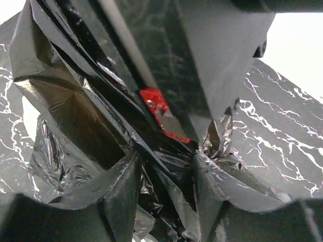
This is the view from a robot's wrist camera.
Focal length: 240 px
Input: Check which of the glossy black trash bag seen at (x=76, y=97) and the spot at (x=240, y=127) is farther from the camera. Answer in JSON.
Output: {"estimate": "spot at (x=240, y=127)"}
Input: Which is nearest the camera out of the spot at (x=55, y=67) and the spot at (x=302, y=114)? Answer in JSON.
Output: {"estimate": "spot at (x=55, y=67)"}
Input: Estimate the depth separation of the spot at (x=270, y=34) relative to the spot at (x=217, y=201). Report lengths in inches. Answer in JSON.
Output: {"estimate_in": 17.2}
Input: Could you estimate how far the spot at (x=264, y=164) is from the camera? Report lengths in inches. Answer in JSON.
Output: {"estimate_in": 17.1}
Input: In this picture, how far from the camera is the spot at (x=313, y=187)? Report lengths in inches. Answer in JSON.
Output: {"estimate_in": 16.7}
